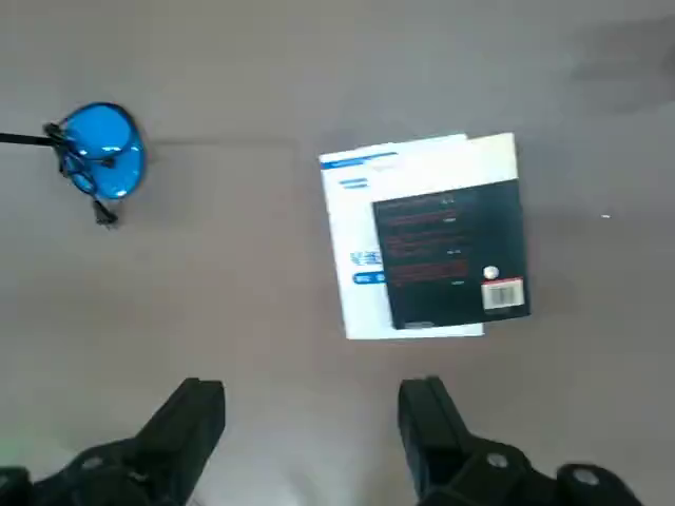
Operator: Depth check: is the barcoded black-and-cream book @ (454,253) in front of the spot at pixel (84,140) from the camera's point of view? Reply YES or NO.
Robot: YES
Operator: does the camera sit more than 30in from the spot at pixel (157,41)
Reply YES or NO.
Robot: NO
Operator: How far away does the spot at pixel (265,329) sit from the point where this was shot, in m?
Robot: 0.621
